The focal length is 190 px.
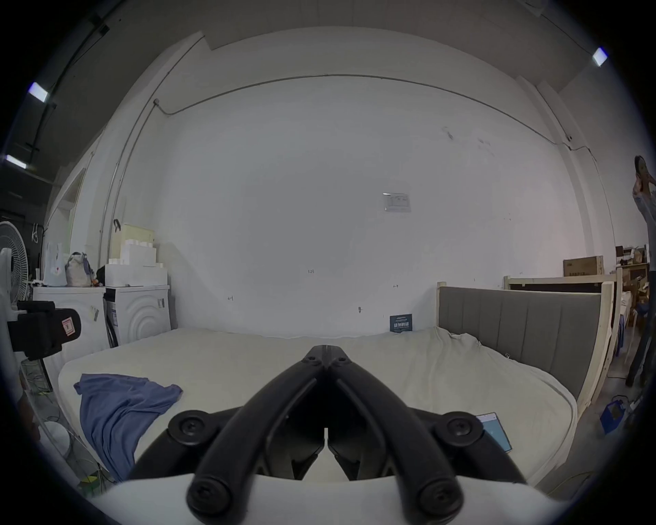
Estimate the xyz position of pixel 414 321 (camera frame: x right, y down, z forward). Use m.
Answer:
(0.646, 0.441, 1.320)

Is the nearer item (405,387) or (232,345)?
(405,387)

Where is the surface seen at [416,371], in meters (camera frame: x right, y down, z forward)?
(0.355, 0.436, 0.653)

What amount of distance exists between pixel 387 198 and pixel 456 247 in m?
0.700

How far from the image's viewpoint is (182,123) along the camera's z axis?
1.581 m

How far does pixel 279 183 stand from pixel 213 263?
84.2 centimetres

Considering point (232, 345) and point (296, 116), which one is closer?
point (232, 345)

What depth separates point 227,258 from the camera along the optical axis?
1405 mm

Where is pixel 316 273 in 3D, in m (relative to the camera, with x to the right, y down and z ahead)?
(-0.083, 0.077, 1.375)

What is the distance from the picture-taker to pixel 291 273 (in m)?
1.381

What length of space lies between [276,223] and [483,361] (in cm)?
151.3

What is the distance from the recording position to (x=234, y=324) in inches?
53.26

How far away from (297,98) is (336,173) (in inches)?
42.55

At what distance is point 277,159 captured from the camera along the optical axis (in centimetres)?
146.9

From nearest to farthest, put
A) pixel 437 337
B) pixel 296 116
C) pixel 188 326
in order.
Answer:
pixel 437 337 < pixel 188 326 < pixel 296 116

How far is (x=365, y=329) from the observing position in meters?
1.326

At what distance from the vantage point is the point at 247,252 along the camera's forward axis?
1405mm

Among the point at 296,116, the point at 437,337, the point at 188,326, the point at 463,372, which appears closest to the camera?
the point at 463,372

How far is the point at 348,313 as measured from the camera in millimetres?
1342

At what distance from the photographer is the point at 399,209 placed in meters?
1.397

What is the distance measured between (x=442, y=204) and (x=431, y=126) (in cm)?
87.7

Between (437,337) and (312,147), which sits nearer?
(437,337)

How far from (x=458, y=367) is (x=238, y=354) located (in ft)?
3.380
